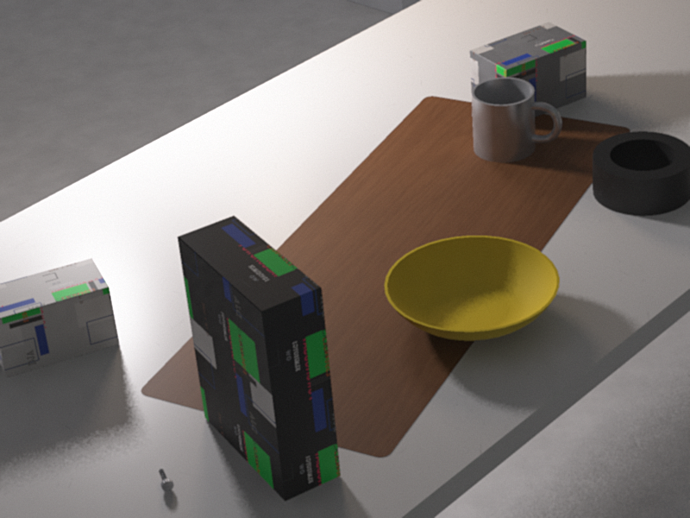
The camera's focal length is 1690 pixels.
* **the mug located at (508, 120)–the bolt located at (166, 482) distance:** 69 cm
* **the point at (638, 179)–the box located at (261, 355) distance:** 62 cm
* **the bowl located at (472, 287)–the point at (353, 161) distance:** 33 cm
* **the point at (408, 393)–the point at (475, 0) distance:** 95 cm
